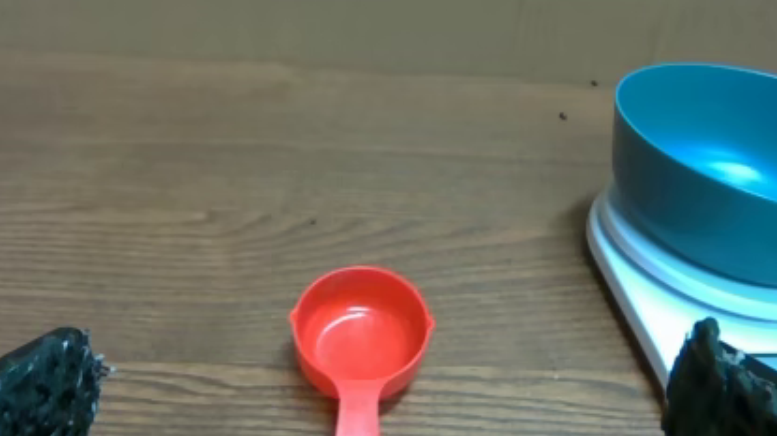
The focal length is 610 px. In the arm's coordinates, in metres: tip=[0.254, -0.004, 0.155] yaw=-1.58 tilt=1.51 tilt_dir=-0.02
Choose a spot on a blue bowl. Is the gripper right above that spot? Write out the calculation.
Blue bowl: pixel (776, 182)
Where the gripper would land: below the picture
Gap right in the picture ≈ 0.266 m
Gap up in the picture ≈ 0.267 m
Picture right, in the arm's axes = (cos(yaw), sin(yaw)) = (cos(-1.58), sin(-1.58)) = (-0.009, -1.000)
Picture up, in the arm's axes = (-sin(yaw), cos(yaw)) = (1.000, -0.009)
Move = gap right * picture right + gap up * picture up = 0.266 * (-0.009, -1.000) + 0.267 * (1.000, -0.009) = (0.265, -0.268) m
Goal = tip + move = (0.254, -0.004) + (0.265, -0.268) = (0.519, -0.272) m
Length of the move = sqrt(0.265^2 + (-0.268)^2) = 0.377 m
Lined up (within 0.02 m)? 0.377 >= 0.02, so no
